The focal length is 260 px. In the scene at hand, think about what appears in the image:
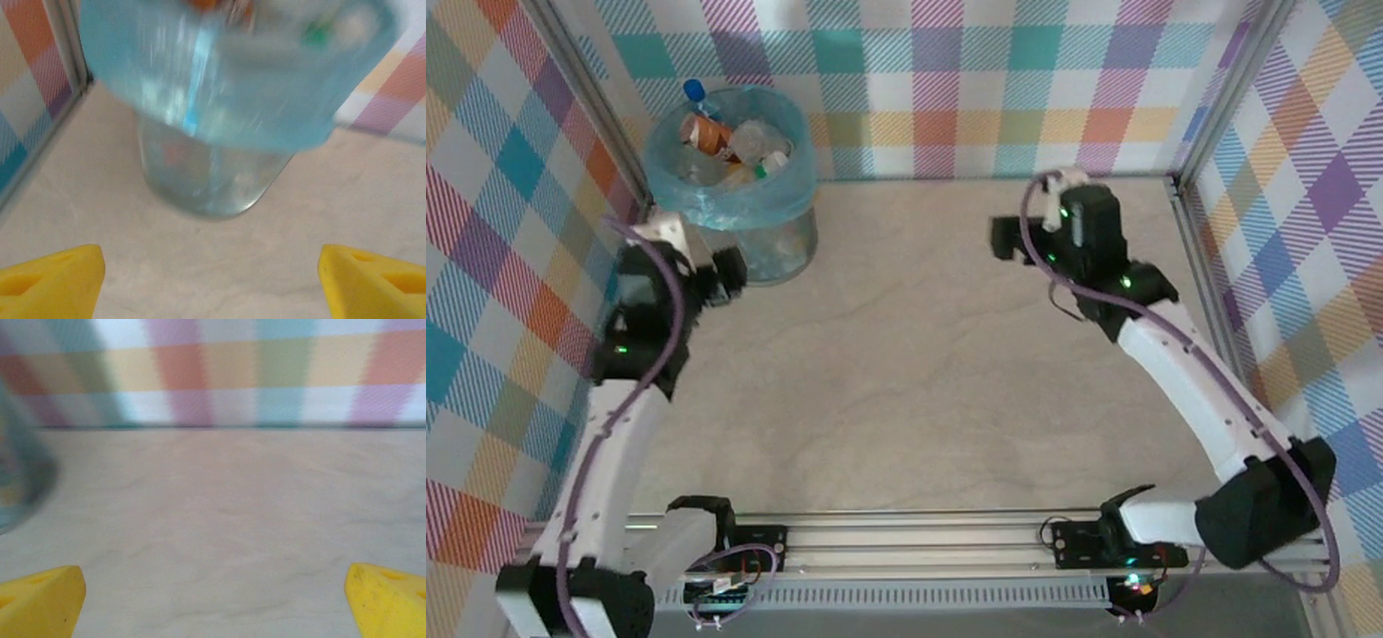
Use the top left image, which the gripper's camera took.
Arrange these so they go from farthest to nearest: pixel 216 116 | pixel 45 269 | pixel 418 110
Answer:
pixel 418 110
pixel 216 116
pixel 45 269

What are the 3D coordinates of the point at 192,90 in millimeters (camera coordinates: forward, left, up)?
(179, 12, 48)

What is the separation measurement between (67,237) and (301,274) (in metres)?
0.321

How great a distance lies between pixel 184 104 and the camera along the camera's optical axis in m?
0.189

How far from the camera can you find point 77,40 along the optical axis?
0.491 m

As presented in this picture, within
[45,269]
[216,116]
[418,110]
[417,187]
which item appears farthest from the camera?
[418,110]

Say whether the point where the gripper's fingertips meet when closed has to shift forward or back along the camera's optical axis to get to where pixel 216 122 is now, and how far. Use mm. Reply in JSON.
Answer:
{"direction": "forward", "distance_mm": 99}

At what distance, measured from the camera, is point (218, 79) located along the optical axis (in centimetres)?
17.0

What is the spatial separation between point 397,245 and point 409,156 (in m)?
0.229

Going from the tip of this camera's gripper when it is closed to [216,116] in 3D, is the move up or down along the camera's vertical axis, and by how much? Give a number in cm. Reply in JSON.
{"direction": "up", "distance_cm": 6.7}

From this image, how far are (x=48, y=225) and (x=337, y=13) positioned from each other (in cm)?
41.6

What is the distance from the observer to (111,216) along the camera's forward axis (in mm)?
370

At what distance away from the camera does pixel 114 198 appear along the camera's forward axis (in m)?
0.387

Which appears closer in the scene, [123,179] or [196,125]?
[196,125]

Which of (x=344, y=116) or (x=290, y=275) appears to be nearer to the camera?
(x=290, y=275)

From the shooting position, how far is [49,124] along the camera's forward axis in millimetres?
500

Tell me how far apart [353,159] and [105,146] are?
0.465 metres

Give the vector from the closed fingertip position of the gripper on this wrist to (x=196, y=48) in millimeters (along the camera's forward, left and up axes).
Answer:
(67, 9, 104)

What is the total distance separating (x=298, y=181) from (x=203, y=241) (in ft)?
0.669

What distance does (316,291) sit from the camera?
1.144ft

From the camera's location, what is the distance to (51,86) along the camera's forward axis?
19.23 inches

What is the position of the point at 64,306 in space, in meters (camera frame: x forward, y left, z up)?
(0.070, 0.039, -0.039)

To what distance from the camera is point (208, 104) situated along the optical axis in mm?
184

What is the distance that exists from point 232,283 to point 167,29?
12.08 inches

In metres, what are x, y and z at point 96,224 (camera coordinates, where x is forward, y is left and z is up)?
(0.359, 0.155, -0.089)

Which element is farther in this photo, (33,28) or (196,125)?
(33,28)

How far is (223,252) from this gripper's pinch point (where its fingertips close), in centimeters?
28.6
